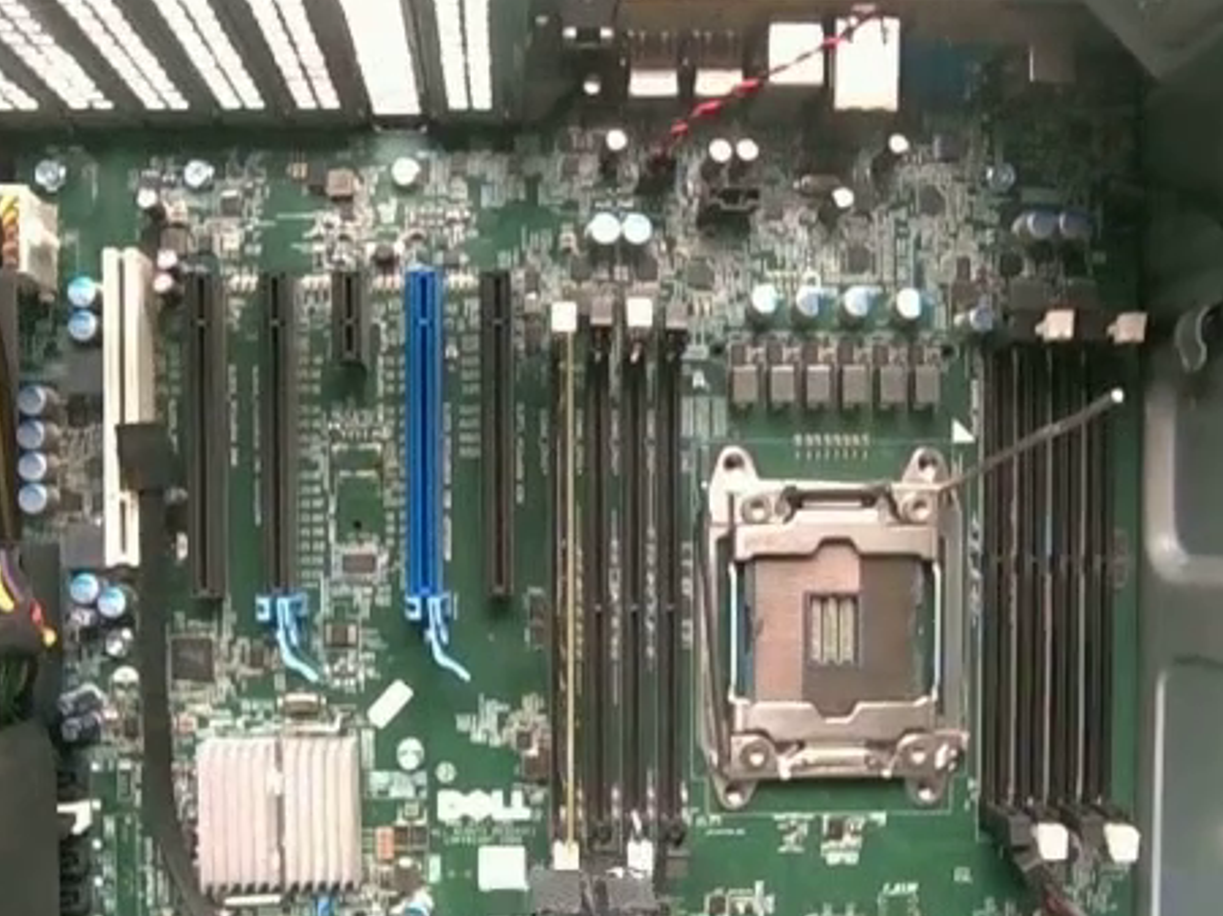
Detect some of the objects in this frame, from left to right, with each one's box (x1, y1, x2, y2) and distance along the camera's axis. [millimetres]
black memory slot: [182, 266, 231, 601]; 296 mm
black memory slot: [258, 272, 296, 593]; 297 mm
blue expansion slot: [405, 266, 467, 680]; 299 mm
black memory slot: [478, 269, 516, 603]; 300 mm
black memory slot: [549, 334, 576, 840]; 282 mm
black memory slot: [579, 294, 620, 848]; 305 mm
black memory slot: [620, 334, 652, 832]; 306 mm
silver cpu socket: [696, 446, 968, 807]; 307 mm
black memory slot: [978, 351, 1014, 807]; 307 mm
black memory slot: [1008, 351, 1046, 805]; 307 mm
black memory slot: [1033, 348, 1063, 802]; 307 mm
black memory slot: [1060, 359, 1090, 805]; 309 mm
black memory slot: [1084, 416, 1114, 802]; 308 mm

